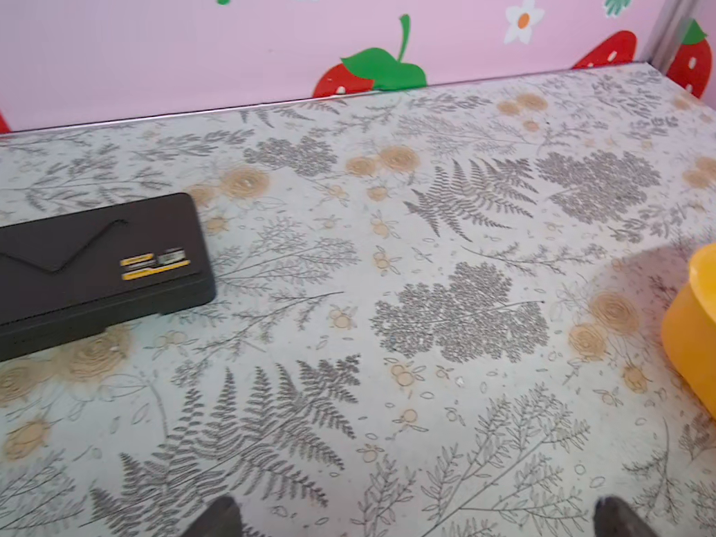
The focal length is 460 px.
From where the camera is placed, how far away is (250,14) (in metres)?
0.477

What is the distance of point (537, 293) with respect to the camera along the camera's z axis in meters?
0.356

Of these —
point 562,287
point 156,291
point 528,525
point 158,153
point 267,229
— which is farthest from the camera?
point 158,153

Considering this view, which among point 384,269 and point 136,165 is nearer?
point 384,269

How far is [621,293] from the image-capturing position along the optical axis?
35.8cm

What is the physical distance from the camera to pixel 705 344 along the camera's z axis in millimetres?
272

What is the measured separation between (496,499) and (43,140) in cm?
46.5

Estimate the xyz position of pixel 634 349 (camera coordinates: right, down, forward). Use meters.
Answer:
(0.209, 0.057, 0.324)

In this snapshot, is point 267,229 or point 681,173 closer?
point 267,229

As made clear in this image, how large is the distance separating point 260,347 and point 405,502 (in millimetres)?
131

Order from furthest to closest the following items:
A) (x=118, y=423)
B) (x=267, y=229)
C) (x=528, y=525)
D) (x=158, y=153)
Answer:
(x=158, y=153) > (x=267, y=229) > (x=118, y=423) > (x=528, y=525)

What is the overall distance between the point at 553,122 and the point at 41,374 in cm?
52.0

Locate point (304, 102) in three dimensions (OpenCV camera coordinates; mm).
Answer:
(-55, -170, 517)

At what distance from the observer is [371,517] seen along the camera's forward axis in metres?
0.255

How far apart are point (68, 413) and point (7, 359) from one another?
0.181 ft

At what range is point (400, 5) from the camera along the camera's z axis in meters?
0.516

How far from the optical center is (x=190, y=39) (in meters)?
0.477

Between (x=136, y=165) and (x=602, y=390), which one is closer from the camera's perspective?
(x=602, y=390)

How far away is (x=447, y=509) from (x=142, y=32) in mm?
461

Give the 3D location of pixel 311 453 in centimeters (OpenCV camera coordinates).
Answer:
(-2.4, 9.9, 27.7)

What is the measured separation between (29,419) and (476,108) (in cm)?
47.5

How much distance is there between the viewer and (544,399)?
297 millimetres

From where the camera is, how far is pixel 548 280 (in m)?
0.365
